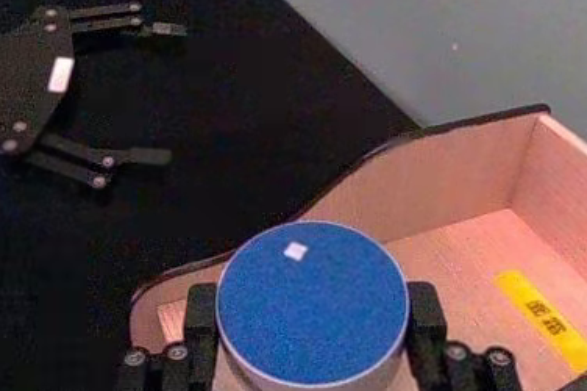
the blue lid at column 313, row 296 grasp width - 0.046 meters
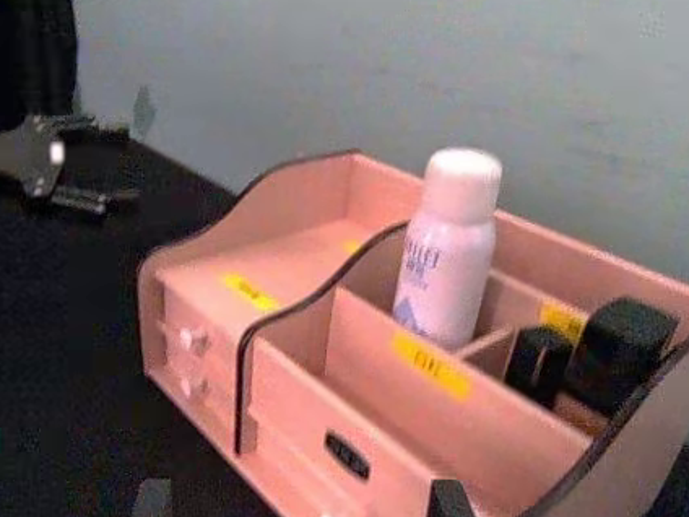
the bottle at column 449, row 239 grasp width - 0.042 meters
